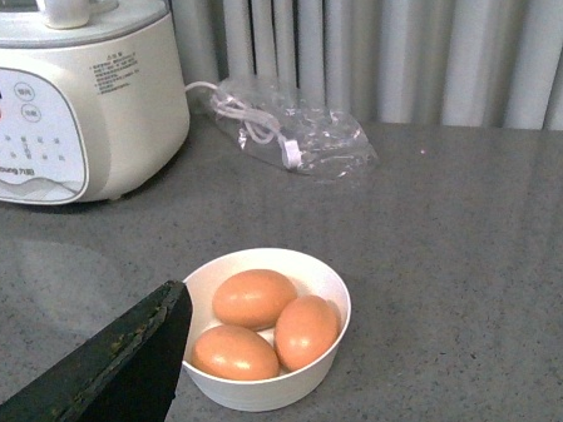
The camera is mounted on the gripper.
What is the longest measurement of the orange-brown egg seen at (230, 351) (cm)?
4.9 cm.
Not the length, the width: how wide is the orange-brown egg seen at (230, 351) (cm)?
3.3 cm.
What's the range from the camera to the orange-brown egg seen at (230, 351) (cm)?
29.8 cm.
